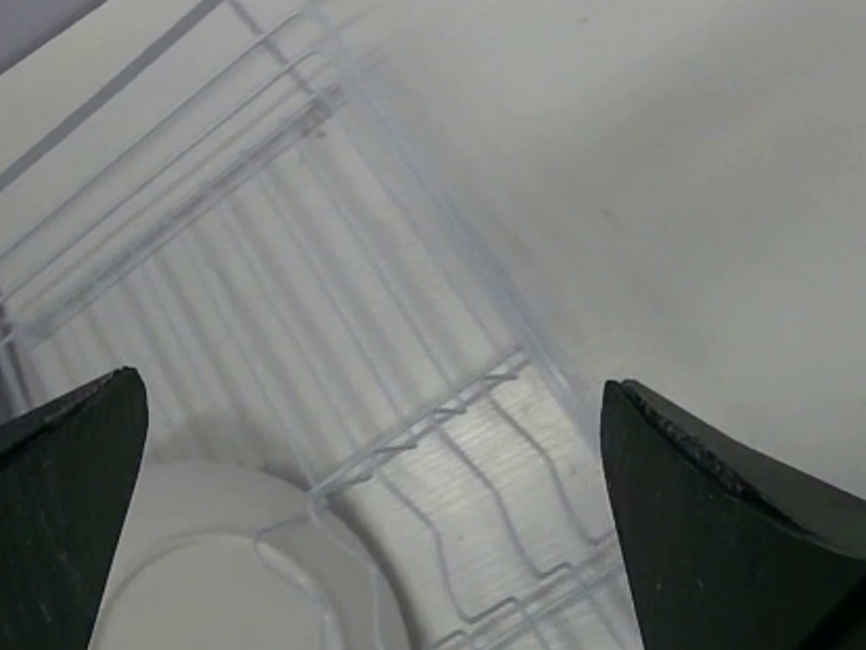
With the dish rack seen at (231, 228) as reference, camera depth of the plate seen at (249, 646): closer.
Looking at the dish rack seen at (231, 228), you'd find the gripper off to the right in this shot.
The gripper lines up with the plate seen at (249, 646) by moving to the left.
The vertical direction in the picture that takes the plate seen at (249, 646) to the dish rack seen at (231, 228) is up.
